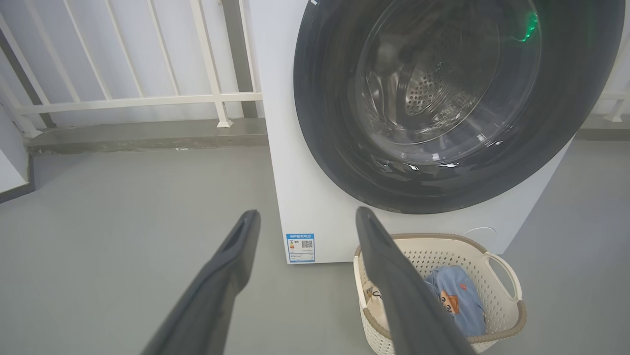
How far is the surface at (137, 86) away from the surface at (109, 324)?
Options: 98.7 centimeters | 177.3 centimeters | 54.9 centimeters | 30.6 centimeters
98.7 centimeters
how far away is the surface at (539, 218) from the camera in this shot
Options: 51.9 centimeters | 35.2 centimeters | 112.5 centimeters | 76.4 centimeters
76.4 centimeters
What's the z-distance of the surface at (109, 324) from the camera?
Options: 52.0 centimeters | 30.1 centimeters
52.0 centimeters
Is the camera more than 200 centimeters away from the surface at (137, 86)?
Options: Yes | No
No
